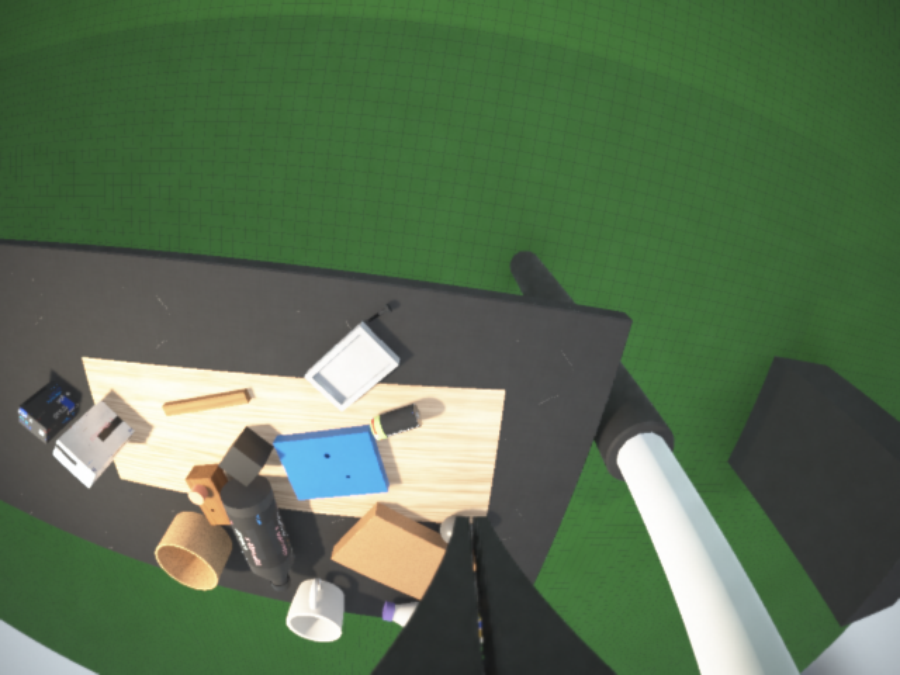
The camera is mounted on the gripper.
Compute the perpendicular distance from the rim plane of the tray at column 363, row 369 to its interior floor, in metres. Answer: ~0.009m
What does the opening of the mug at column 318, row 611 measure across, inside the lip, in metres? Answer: ~0.073m
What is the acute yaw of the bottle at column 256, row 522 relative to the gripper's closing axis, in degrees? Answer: ~87°
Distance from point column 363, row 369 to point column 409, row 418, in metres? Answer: ~0.070m
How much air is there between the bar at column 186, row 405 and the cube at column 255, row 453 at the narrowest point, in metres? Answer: ~0.033m
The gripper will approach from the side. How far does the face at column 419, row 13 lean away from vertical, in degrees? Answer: ~90°
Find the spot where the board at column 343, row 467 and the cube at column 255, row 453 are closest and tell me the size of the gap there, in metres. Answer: ~0.010m
